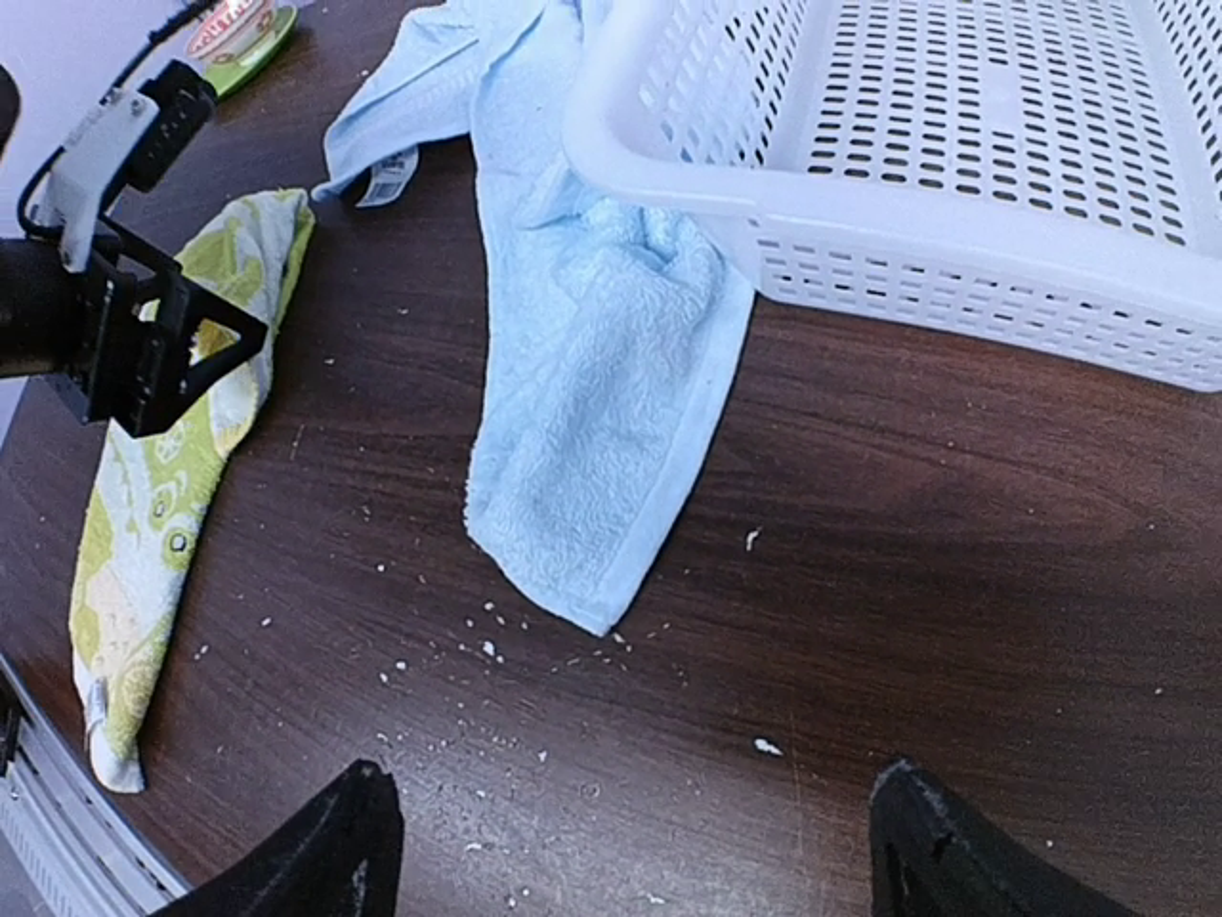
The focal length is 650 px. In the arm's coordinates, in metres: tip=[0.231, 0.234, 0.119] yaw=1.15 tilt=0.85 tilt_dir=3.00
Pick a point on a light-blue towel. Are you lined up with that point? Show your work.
Light-blue towel: at (617, 310)
Where the gripper would land, going straight down: (736, 753)
Offset right in the image: about -0.022 m
Offset up in the image: about 0.140 m
Image right, in the arm's axes = (cos(yaw), sin(yaw)) = (cos(1.15), sin(1.15)) = (0.408, 0.913)
Image up, in the arm's axes = (-sin(yaw), cos(yaw)) = (-0.913, 0.408)
Move = offset right * image right + offset up * image up = -0.022 * (0.408, 0.913) + 0.140 * (-0.913, 0.408) = (-0.137, 0.037) m
New position = tip + move = (0.231, 0.234) + (-0.137, 0.037) = (0.094, 0.271) m
Distance to move = sqrt((-0.137)^2 + 0.037^2) = 0.142 m
Lined up (within 0.02 m)? 0.142 >= 0.02, so no
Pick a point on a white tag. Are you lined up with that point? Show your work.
White tag: at (388, 176)
Where the gripper would land, going straight down: (736, 753)
Offset right in the image: about -0.172 m
Offset up in the image: about 0.300 m
Image right, in the arm's axes = (cos(yaw), sin(yaw)) = (cos(1.15), sin(1.15)) = (0.408, 0.913)
Image up, in the arm's axes = (-sin(yaw), cos(yaw)) = (-0.913, 0.408)
Move = offset right * image right + offset up * image up = -0.172 * (0.408, 0.913) + 0.300 * (-0.913, 0.408) = (-0.344, -0.035) m
New position = tip + move = (0.231, 0.234) + (-0.344, -0.035) = (-0.113, 0.199) m
Distance to move = sqrt((-0.344)^2 + (-0.035)^2) = 0.346 m
Lined up (within 0.02 m)? 0.346 >= 0.02, so no
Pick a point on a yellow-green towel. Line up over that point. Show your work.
Yellow-green towel: at (155, 486)
Where the gripper would land, going straight down: (736, 753)
Offset right in the image: about -0.312 m
Offset up in the image: about 0.121 m
Image right, in the arm's axes = (cos(yaw), sin(yaw)) = (cos(1.15), sin(1.15)) = (0.408, 0.913)
Image up, in the arm's axes = (-sin(yaw), cos(yaw)) = (-0.913, 0.408)
Move = offset right * image right + offset up * image up = -0.312 * (0.408, 0.913) + 0.121 * (-0.913, 0.408) = (-0.238, -0.235) m
New position = tip + move = (0.231, 0.234) + (-0.238, -0.235) = (-0.007, -0.001) m
Distance to move = sqrt((-0.238)^2 + (-0.235)^2) = 0.334 m
Lined up before the move (within 0.02 m)? 0.334 >= 0.02, so no
